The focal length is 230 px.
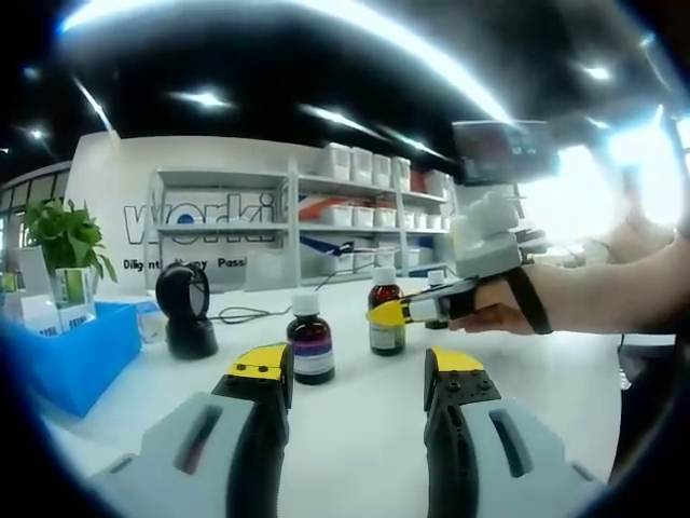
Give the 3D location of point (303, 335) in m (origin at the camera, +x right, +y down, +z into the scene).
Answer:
(-0.052, 0.077, 0.227)

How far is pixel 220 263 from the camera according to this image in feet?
4.139

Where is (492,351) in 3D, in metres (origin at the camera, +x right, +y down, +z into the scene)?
(0.190, 0.123, 0.254)

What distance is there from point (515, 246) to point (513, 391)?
14.4cm

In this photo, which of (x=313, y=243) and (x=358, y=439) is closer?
(x=358, y=439)

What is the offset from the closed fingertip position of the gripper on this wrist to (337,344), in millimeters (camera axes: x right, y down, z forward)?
(-23, 84, 228)

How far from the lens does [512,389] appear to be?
0.162m

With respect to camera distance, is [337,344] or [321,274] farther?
[321,274]

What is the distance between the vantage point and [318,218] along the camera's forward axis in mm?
1553

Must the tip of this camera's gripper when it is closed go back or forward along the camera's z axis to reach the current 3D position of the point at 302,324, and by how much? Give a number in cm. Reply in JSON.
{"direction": "forward", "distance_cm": 10.7}

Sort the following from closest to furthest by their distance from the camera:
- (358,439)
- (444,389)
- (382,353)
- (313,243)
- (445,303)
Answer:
(444,389), (358,439), (445,303), (382,353), (313,243)

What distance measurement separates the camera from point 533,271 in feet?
0.521

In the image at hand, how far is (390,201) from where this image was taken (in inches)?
70.72

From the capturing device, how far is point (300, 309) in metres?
0.231

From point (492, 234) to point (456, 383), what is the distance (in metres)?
0.165

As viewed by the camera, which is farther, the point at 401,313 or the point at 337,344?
the point at 337,344

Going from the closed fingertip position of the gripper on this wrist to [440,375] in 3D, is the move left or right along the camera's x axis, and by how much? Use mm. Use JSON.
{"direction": "right", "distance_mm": 39}

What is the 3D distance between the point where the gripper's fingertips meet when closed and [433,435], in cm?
7.0

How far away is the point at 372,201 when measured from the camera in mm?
1797

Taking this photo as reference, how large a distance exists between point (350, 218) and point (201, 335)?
1313 millimetres

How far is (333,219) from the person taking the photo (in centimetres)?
143.3

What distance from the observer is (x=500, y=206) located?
181mm

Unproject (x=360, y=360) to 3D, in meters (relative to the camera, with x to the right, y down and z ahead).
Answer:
(0.009, 0.134, 0.288)

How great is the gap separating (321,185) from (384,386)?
138.7cm

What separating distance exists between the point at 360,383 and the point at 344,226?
1277mm

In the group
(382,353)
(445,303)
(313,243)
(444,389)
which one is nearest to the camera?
(444,389)

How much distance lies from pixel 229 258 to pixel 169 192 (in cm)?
62.7
